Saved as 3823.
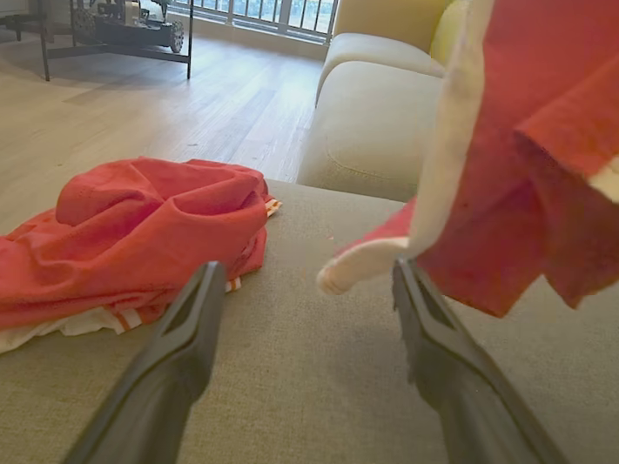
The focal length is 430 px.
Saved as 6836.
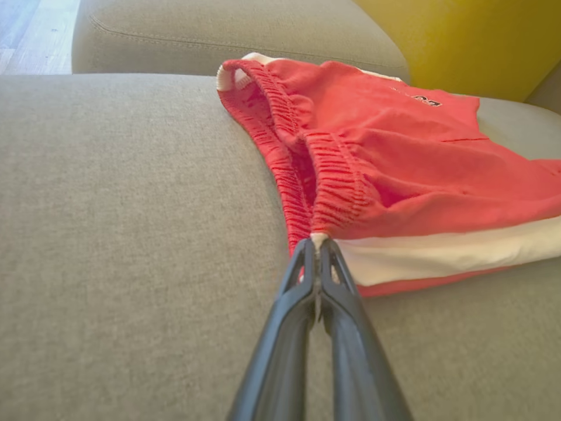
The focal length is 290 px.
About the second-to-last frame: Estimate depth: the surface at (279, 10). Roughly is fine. 3.8 metres
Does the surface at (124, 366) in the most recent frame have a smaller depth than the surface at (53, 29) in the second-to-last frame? yes
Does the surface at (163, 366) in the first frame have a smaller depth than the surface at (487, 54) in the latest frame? yes
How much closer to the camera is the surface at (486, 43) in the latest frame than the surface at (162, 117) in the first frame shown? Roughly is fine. 1.2 metres
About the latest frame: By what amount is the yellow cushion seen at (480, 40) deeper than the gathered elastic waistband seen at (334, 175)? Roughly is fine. 0.4 metres
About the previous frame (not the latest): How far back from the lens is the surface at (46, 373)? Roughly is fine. 0.2 metres
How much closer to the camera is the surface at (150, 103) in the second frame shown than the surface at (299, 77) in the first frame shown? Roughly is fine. 2.7 metres
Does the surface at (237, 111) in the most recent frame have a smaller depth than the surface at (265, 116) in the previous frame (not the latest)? yes
